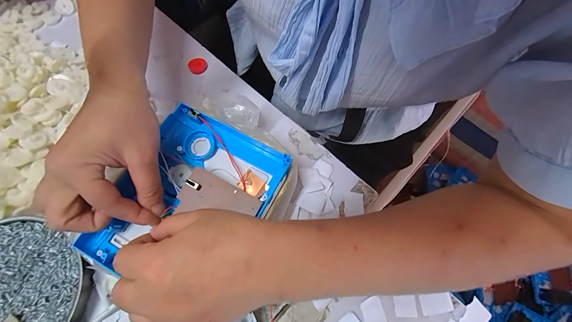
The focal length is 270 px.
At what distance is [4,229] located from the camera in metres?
0.26

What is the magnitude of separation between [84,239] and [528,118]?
1.164 feet

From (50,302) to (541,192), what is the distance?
41.6 cm

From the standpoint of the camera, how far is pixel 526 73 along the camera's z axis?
0.546ft

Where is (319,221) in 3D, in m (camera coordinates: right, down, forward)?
(0.023, 0.042, 0.187)

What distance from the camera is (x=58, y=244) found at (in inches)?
10.37

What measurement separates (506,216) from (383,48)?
0.16 meters

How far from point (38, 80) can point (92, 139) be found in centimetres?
21.7

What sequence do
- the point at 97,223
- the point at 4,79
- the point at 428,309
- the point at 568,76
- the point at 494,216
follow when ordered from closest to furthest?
the point at 568,76 → the point at 494,216 → the point at 97,223 → the point at 428,309 → the point at 4,79

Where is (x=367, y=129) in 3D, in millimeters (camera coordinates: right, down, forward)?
(111, -43, 364)

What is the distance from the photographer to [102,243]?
24.4cm

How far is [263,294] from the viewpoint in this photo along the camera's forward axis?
0.18m

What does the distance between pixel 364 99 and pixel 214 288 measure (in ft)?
0.67

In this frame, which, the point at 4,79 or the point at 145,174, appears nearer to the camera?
the point at 145,174

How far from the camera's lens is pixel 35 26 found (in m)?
0.37

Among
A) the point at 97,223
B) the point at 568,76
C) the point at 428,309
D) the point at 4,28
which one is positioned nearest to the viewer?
the point at 568,76

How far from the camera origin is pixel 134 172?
219 millimetres

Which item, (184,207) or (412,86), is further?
(184,207)

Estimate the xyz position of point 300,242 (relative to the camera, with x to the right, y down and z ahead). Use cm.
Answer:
(1.0, 5.4, 17.8)

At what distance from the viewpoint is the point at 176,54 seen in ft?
1.18

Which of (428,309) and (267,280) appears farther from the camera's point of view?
(428,309)

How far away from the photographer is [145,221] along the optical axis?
0.750 ft

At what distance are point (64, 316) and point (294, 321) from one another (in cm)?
20.5
